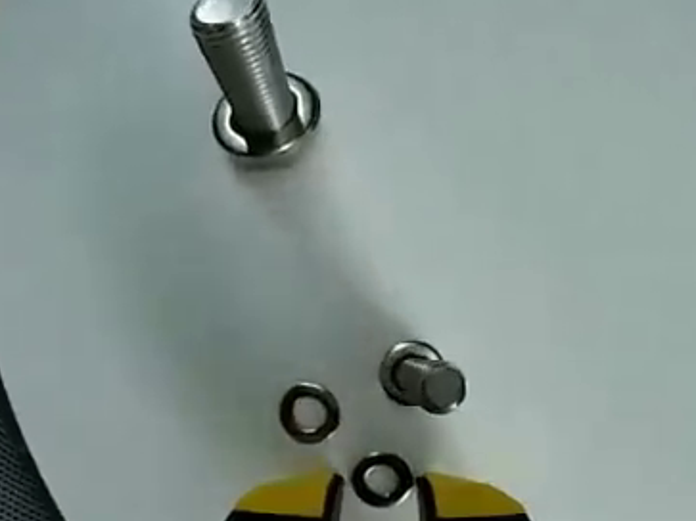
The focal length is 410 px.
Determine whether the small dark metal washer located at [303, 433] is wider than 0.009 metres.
yes
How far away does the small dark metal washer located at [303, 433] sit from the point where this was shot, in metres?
0.125 metres.
